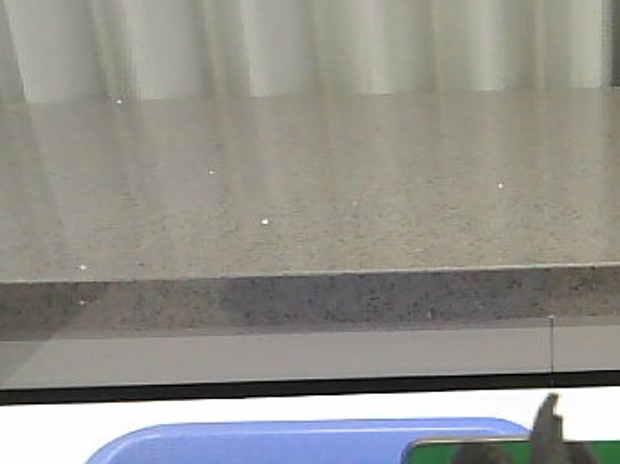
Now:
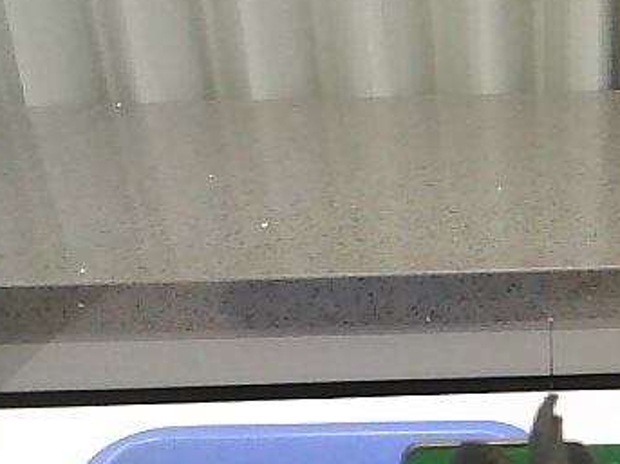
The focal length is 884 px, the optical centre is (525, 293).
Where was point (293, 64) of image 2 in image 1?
[294, 61]
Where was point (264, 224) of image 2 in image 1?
[265, 221]
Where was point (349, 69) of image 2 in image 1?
[350, 66]
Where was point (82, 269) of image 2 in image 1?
[82, 266]
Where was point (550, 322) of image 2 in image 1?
[551, 319]
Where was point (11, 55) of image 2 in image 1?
[12, 52]
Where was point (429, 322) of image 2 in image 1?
[429, 319]
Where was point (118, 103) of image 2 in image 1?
[118, 101]
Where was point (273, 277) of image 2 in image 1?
[274, 274]
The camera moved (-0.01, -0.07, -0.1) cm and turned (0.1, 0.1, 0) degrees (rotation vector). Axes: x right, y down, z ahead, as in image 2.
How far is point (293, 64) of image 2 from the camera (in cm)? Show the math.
In image 1: (294, 61)
Lens distortion: small
With the camera's turn undone = (294, 61) rotated by (-0.1, -0.1, 0) degrees = (292, 63)
Parallax in x = 292 - 293 = -1 px, too small to triangulate
Depth ≈ 113.1 cm
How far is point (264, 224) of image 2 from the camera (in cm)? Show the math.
In image 1: (265, 221)
Lens distortion: small
With the camera's turn undone = (265, 221) rotated by (-0.1, -0.1, 0) degrees = (263, 223)
Parallax in x = 263 - 264 = -1 px, too small to triangulate
Depth ≈ 70.6 cm
